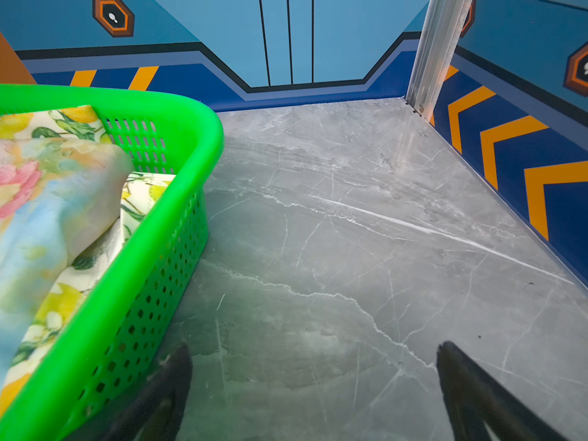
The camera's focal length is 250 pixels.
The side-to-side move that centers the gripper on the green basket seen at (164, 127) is 11.1 centimeters left.
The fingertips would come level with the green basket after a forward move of 13.6 centimeters.
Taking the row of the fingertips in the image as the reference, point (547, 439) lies below it.
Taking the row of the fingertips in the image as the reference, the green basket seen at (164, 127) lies above it.
